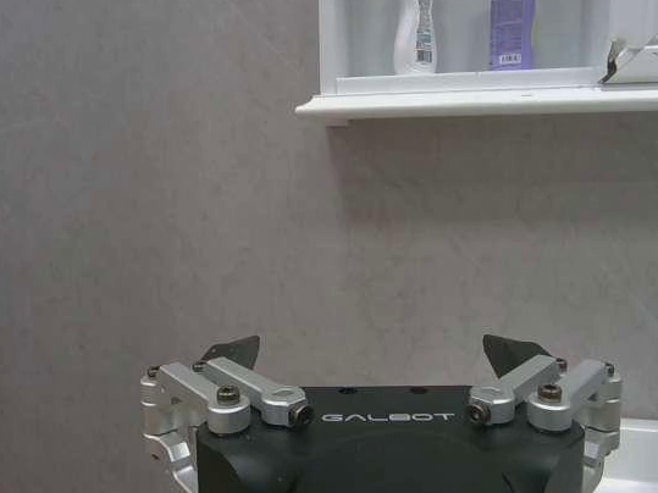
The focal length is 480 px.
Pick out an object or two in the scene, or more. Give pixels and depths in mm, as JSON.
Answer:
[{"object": "white bottle", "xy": [415, 9], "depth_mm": 478}, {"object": "purple bottle", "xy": [513, 11], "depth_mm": 458}, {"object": "cabinet", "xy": [468, 100], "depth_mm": 439}]

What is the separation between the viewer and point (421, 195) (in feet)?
1.903

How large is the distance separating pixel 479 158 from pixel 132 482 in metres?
0.703

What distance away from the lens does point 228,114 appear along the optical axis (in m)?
0.621

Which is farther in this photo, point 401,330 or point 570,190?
point 401,330

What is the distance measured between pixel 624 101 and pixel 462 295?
280 millimetres

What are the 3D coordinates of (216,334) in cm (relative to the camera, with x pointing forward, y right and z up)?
(68.0, -15.6, -12.4)

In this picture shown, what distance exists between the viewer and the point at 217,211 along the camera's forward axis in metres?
0.647

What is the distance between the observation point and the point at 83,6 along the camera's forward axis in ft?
2.096

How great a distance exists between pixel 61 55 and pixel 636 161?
0.744m

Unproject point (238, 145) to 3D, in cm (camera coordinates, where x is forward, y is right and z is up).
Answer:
(62.5, -11.7, 13.2)

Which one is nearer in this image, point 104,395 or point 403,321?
point 403,321

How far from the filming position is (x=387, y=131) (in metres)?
0.576

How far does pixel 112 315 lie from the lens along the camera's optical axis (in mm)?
710

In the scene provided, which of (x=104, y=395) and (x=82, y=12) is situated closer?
(x=82, y=12)

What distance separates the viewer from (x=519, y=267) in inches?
22.34

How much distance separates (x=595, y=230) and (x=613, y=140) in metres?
0.103

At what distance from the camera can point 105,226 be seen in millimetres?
688
